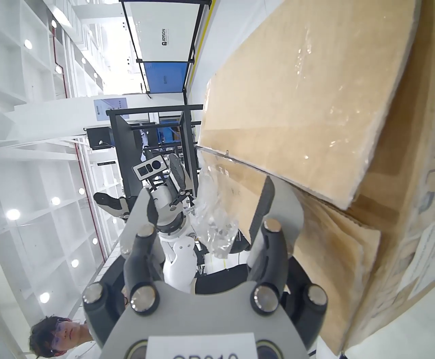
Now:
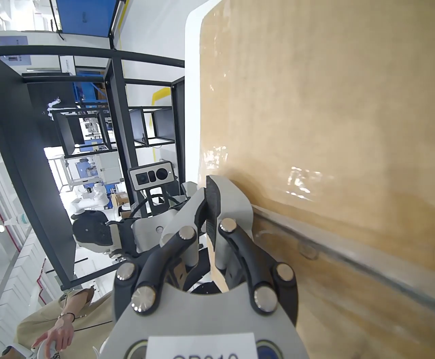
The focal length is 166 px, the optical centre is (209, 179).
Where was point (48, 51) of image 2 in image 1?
[149, 111]
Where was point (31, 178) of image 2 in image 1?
[134, 187]
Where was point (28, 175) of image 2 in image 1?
[133, 185]
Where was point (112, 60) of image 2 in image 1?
[184, 111]
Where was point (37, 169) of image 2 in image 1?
[137, 182]
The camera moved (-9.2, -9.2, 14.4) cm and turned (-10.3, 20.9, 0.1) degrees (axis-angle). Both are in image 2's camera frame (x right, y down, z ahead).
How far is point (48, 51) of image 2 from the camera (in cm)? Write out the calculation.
Match in image 1: (149, 111)
Lens distortion: too large to triangulate
Estimated depth ≈ 39.4 cm
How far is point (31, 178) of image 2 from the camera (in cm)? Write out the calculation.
Match in image 1: (134, 187)
Lens distortion: too large to triangulate
Estimated depth ≈ 52.5 cm
